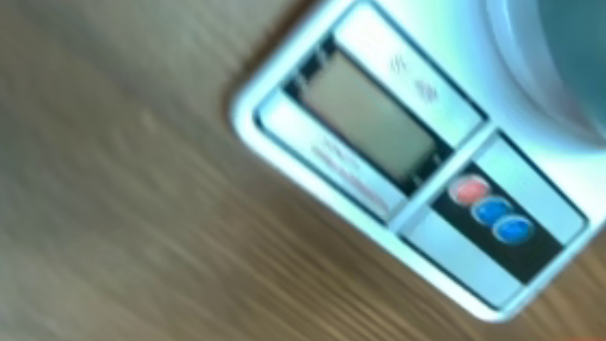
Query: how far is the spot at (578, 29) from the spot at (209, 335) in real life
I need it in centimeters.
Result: 17.4 centimeters
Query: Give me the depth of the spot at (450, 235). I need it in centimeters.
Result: 27.0 centimeters
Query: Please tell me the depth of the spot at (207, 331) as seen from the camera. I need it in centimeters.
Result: 27.2 centimeters
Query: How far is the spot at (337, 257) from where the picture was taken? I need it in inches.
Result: 10.9 inches
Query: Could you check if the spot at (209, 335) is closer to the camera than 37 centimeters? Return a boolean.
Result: True
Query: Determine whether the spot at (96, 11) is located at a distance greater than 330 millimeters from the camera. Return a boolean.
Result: False
